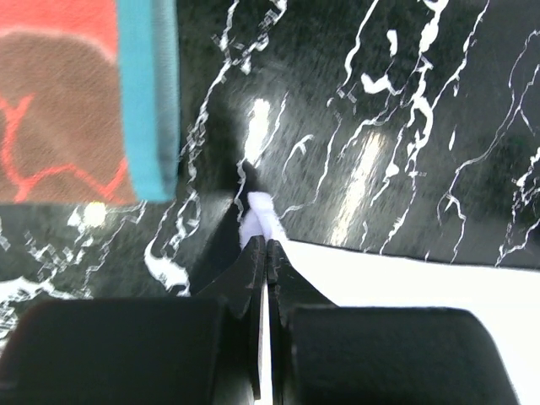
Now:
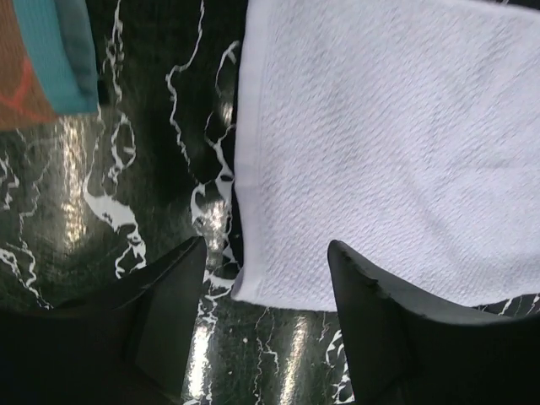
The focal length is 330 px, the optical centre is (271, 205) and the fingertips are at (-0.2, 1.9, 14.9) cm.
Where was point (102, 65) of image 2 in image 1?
[182, 149]
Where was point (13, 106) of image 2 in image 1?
[105, 193]
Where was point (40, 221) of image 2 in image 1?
[104, 275]
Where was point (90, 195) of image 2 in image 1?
[151, 257]
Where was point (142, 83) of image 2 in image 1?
[215, 165]
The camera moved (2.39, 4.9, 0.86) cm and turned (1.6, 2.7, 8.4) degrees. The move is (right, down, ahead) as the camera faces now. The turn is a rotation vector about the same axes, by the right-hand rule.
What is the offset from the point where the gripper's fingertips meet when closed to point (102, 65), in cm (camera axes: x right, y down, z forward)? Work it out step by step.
In image 1: (182, 149)
Lens distortion: small
With the camera's turn undone = (182, 149) rotated by (-1.6, -2.7, -8.4) degrees = (159, 173)
Shift in y = 173 - 65 = 108 px
Pixels from centre = 173 - 205 = -32 px
Depth = (focal length * move down - pixels from centre * move ahead) / shift = (330 * 4.9 - (-32) * 0.86) / 108 = (1617 - (-27.52)) / 108 = 1644.52 / 108 = 15.2 cm
Right of the camera = (x - centre x) * depth / focal length = (102 - 271) * 15.2 / 330 = -7.8 cm
Down from the camera = (y - centre y) * depth / focal length = (65 - 205) * 15.2 / 330 = -6.4 cm
Offset = (right, down, depth) - fingertips = (-7.8, -6.4, 15.2) - (-0.2, 1.9, 14.9) = (-7.6, -8.3, 0.3) cm
If I closed now, would that point be between the fingertips? no
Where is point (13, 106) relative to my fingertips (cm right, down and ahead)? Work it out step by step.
In image 1: (105, 193)
Lens distortion: small
With the camera's turn undone = (105, 193) rotated by (-1.6, -2.7, -8.4) degrees = (86, 228)
Shift in y = 228 - 106 = 122 px
Pixels from centre = 228 - 205 = 23 px
Depth = (focal length * move down - pixels from centre * move ahead) / shift = (330 * 4.9 - 23 * 0.86) / 122 = (1617 - 19.78) / 122 = 1597.22 / 122 = 13.1 cm
Right of the camera ~ -10.4 cm
Down from the camera ~ -4.0 cm
Offset = (right, down, depth) - fingertips = (-10.4, -4.0, 13.1) - (-0.2, 1.9, 14.9) = (-10.2, -5.9, -1.8) cm
If I closed now, would that point be between the fingertips? no
